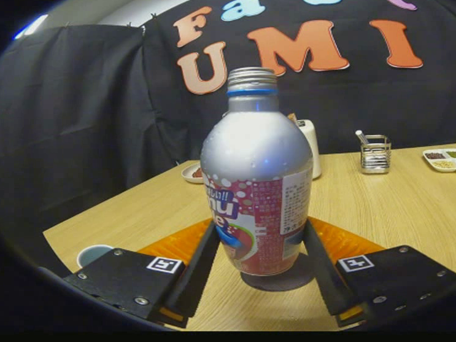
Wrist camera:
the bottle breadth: 6.4 centimeters
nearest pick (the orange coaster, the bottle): the bottle
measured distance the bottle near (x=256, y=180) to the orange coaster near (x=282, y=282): 20.2 centimeters
